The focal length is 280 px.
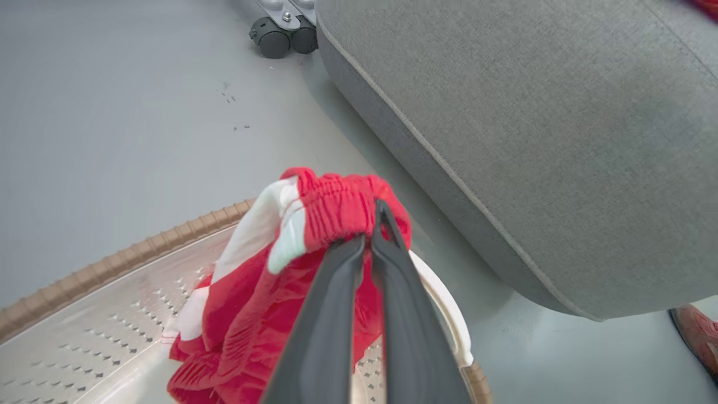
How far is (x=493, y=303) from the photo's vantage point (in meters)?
0.40

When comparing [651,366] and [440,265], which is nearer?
[440,265]

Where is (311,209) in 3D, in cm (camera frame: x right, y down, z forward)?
(-1.5, 0.5, 8.8)

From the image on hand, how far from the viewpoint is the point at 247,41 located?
446 millimetres

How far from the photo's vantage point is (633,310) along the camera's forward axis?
0.27 meters

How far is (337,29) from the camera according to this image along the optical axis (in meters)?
0.34

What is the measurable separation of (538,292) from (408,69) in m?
0.30

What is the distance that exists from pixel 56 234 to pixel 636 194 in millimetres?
502

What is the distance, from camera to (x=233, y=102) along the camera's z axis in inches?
14.92

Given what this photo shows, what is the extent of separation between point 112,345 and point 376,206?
0.21m

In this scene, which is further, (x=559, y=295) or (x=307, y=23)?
(x=307, y=23)

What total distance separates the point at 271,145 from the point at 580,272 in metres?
0.39

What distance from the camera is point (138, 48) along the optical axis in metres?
0.35

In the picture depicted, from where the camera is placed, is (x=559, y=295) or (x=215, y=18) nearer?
(x=559, y=295)

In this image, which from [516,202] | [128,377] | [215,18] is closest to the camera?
[128,377]

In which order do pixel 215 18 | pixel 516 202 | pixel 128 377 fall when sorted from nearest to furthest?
1. pixel 128 377
2. pixel 516 202
3. pixel 215 18

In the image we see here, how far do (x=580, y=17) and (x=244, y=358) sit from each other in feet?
1.04

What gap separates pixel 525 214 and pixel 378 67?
0.754 feet

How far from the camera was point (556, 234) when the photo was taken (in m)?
0.27

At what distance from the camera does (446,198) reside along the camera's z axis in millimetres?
358

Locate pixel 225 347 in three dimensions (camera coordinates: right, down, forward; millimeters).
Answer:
(-59, 68, 119)

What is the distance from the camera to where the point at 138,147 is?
0.976 feet

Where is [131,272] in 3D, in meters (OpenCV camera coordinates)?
(-0.115, 0.040, 0.134)
